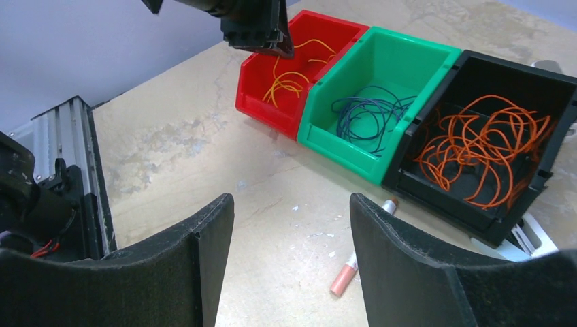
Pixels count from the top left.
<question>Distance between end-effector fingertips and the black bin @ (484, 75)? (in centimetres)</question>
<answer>I'd put it at 31.0 centimeters.</answer>
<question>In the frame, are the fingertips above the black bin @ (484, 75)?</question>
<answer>No.</answer>
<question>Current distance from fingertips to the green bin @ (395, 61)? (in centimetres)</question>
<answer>That's about 32.8 centimeters.</answer>
